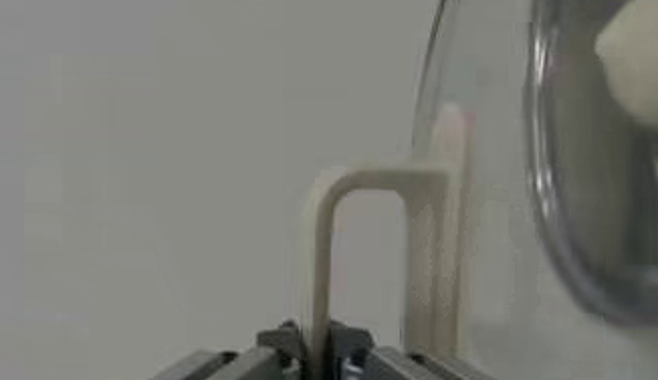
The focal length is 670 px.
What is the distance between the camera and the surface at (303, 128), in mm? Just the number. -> 553
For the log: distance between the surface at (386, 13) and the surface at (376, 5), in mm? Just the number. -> 11
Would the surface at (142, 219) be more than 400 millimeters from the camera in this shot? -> Yep
